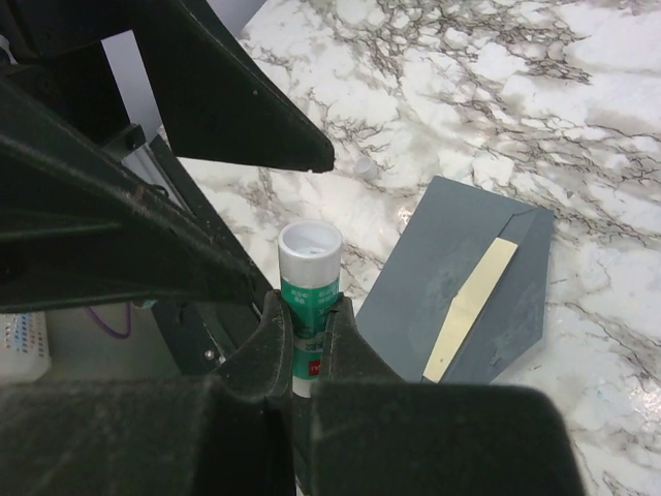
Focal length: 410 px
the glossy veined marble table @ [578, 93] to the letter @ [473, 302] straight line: 22.9 centimetres
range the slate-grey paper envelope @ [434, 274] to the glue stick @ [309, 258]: 30.0 centimetres
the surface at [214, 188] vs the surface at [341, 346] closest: The surface at [341, 346]
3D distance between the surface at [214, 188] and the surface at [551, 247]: 45.0 centimetres
